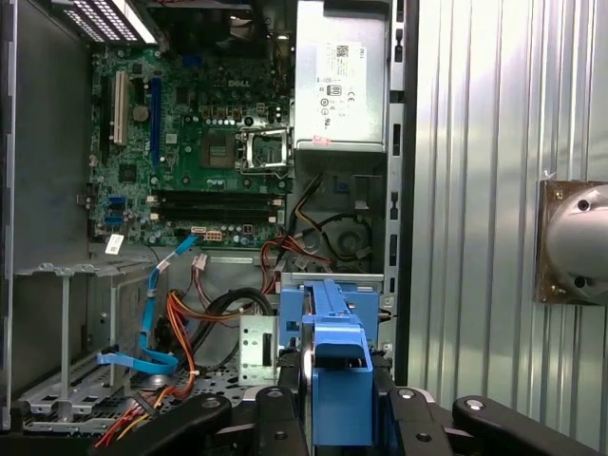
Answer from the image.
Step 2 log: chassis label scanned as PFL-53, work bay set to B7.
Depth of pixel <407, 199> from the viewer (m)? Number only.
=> 0.309
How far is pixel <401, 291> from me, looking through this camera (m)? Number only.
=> 0.309
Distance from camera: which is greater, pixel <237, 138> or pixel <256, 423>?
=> pixel <237, 138>
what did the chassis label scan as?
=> The chassis label scanned as PFL-53.
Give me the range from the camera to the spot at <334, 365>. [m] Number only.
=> 0.135
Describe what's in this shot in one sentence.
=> A gripper is holding a blue plastic part over an open desktop PC case with a green motherboard, a power supply and loose cables, next to a ribbed metal surface.
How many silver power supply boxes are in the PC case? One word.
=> One
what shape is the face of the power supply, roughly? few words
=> Roughly rectangular
